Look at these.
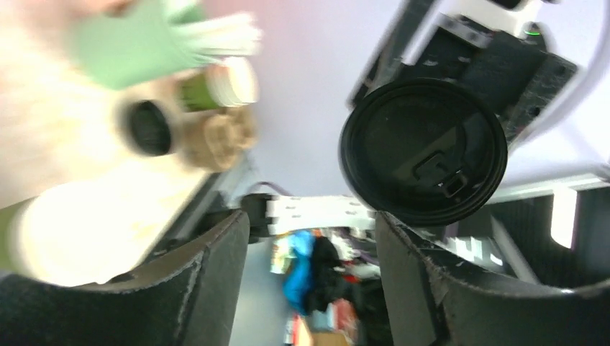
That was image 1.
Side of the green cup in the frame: left.
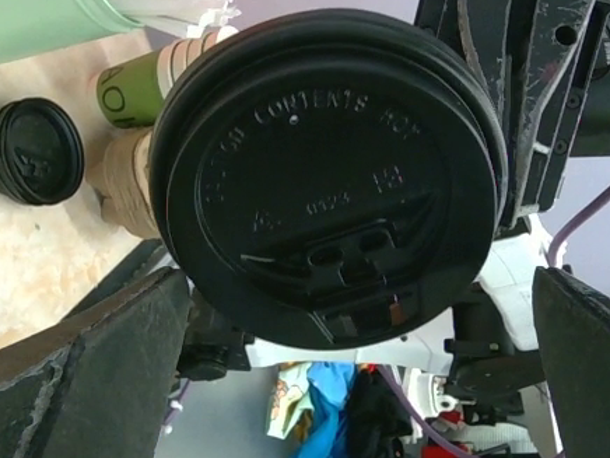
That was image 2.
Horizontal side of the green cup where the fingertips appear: right
